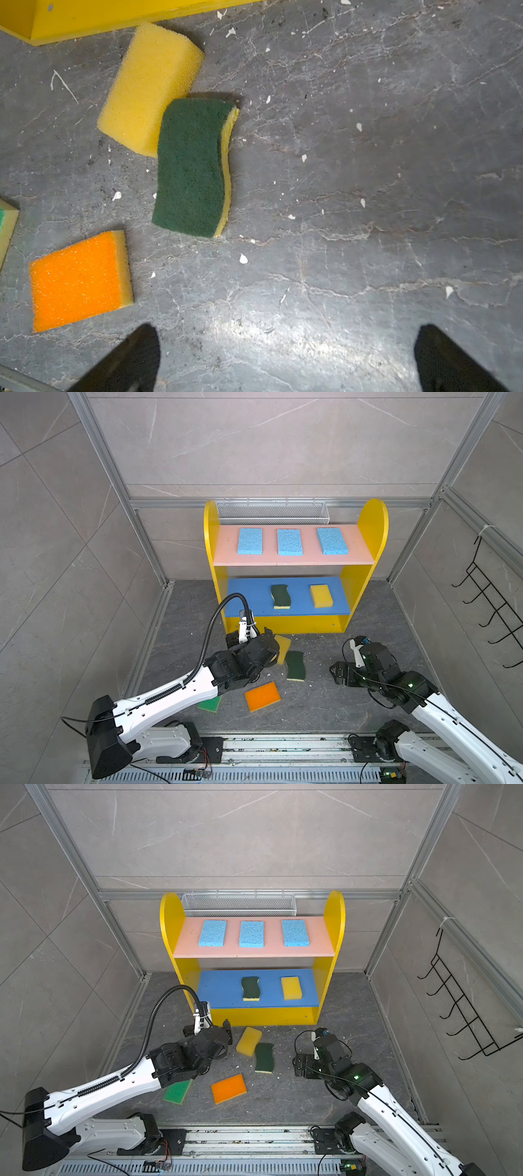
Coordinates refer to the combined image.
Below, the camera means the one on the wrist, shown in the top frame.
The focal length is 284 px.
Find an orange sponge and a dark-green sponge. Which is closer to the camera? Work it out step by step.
Orange sponge: pixel (77, 278), depth: about 27.7 cm
Dark-green sponge: pixel (192, 167), depth: about 24.4 cm
Depths: 24.4 < 27.7
Closer to the camera: dark-green sponge
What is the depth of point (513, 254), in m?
0.185
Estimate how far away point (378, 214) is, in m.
0.215
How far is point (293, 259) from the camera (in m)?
0.232
